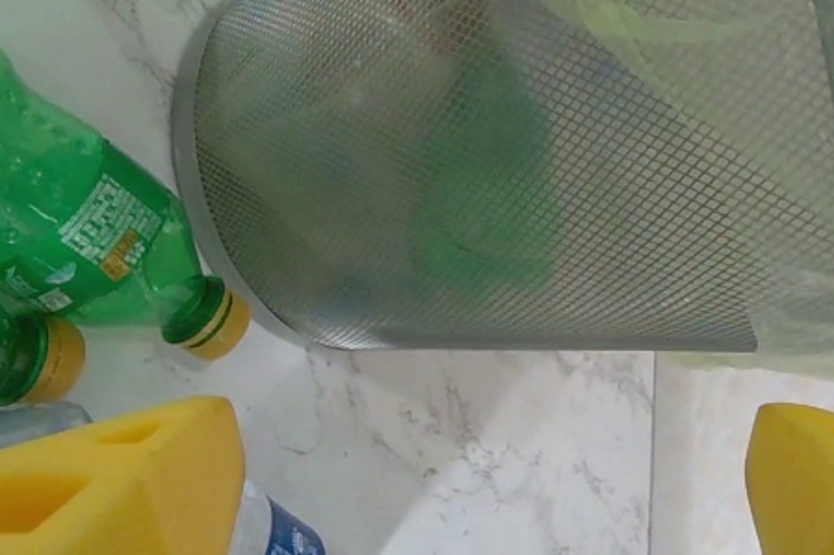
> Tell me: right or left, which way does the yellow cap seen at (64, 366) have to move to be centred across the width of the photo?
Right.
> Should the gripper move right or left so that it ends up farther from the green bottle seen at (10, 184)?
Right.
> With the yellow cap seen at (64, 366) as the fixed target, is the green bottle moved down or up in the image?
Down.
